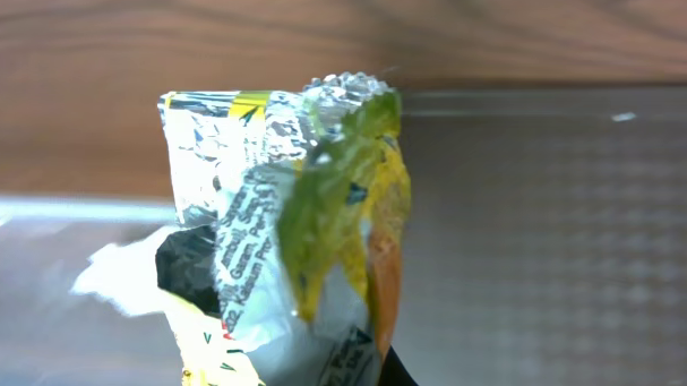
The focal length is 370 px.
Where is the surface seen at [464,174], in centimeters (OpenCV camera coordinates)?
(9.2, -1.4, 27.9)

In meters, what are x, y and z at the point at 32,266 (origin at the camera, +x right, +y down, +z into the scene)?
(-0.283, 0.067, 0.328)

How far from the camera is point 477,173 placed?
10.93 inches

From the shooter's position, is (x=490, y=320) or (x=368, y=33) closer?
(x=490, y=320)

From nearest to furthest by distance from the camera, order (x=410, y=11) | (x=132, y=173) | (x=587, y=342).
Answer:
(x=587, y=342) < (x=410, y=11) < (x=132, y=173)

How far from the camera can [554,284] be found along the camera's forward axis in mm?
261

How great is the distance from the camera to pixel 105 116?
33.5cm

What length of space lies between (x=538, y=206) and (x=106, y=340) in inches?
14.36

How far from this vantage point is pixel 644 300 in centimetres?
25.1

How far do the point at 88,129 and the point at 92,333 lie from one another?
182mm

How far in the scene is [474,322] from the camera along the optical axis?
266 mm

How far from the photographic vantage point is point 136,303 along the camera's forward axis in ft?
1.01

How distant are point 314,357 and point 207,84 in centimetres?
30.9

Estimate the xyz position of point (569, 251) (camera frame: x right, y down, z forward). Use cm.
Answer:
(16.1, 4.2, 26.2)

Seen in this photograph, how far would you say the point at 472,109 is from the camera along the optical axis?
28.3 cm

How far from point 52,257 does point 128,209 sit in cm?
8.5

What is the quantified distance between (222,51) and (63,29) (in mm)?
173

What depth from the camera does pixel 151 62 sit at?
1.096ft

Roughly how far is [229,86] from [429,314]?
249mm

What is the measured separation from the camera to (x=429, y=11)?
298 mm

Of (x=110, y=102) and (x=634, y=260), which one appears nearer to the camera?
(x=634, y=260)

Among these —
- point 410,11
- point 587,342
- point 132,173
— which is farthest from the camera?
point 132,173

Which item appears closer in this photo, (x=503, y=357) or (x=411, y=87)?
(x=503, y=357)
